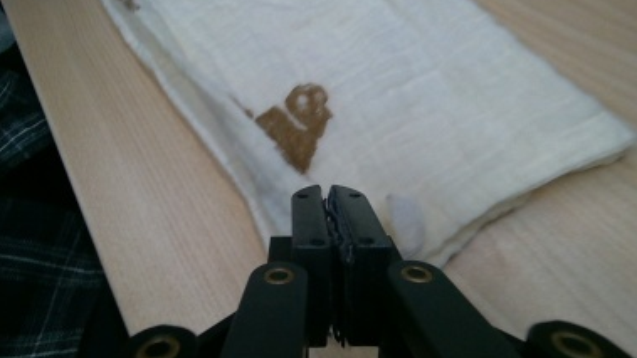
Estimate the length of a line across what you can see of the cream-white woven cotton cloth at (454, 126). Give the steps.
Actual size ≈ 17.1 cm
Edges: (194, 126), (626, 126)
Size in the image = 626 - 194 = 432 px
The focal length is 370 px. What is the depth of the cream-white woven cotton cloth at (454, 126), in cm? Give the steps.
Depth = focal length · actual size / size in the image = 370 · 17.1 / 432 = 14.6 cm
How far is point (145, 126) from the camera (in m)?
0.171
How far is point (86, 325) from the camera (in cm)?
21.2
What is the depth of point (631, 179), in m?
0.127
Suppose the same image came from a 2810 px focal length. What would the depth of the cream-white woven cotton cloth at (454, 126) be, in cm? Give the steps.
Depth = focal length · actual size / size in the image = 2810 · 17.1 / 432 = 111.2 cm
